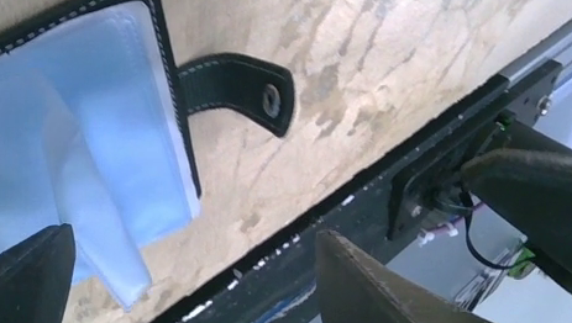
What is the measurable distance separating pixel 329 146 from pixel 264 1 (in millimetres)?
113

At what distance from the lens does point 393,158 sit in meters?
0.354

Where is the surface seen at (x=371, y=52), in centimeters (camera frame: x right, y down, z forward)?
(4.0, -5.2, 25.9)

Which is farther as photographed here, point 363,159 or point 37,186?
point 363,159

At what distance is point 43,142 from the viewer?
0.140 metres

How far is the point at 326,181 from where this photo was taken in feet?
1.004

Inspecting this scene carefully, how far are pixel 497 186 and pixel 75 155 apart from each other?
11.1 cm

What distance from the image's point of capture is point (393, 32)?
263 millimetres

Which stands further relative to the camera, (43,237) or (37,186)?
(37,186)

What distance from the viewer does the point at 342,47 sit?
23.9 cm

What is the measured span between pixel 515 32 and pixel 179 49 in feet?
0.944

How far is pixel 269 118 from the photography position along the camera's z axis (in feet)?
0.556

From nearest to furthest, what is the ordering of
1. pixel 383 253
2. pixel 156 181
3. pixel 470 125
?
1. pixel 156 181
2. pixel 470 125
3. pixel 383 253

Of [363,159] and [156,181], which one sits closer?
[156,181]

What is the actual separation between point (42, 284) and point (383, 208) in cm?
29.2

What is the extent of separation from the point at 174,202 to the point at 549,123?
48.7 cm

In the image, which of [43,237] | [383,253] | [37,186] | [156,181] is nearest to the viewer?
[43,237]

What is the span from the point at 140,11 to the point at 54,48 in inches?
0.97

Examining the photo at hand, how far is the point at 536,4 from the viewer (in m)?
0.379

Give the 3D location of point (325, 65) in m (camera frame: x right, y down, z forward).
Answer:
(0.017, -0.042, 0.238)

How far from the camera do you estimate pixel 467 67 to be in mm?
356

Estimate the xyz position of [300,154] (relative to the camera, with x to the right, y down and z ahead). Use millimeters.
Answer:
(6, -3, 267)

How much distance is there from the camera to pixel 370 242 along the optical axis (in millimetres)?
395
